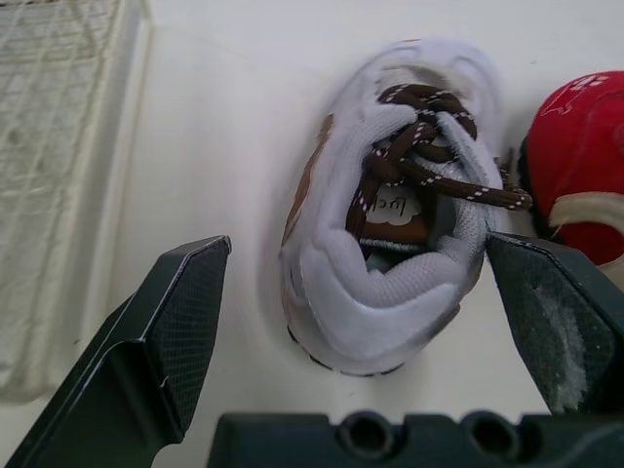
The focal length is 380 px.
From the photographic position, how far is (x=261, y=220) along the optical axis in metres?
0.160

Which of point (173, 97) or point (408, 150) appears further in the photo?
point (173, 97)

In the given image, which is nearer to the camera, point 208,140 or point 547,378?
point 547,378

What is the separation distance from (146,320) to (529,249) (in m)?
0.078

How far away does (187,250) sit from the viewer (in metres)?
0.084

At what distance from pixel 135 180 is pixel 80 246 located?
0.036 metres

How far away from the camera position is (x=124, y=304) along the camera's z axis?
0.067 meters

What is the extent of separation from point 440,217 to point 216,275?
6.1 cm

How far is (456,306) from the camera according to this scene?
9.8cm

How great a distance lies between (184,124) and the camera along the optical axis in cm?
18.5

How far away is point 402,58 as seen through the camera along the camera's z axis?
140mm

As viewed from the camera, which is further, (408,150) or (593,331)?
(408,150)

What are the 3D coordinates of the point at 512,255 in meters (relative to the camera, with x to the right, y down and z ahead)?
(0.046, 0.005, 0.088)

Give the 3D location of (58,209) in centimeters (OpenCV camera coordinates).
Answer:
(-10.7, -1.0, 15.7)

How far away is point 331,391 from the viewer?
0.125 m

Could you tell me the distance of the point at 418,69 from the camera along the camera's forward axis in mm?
137

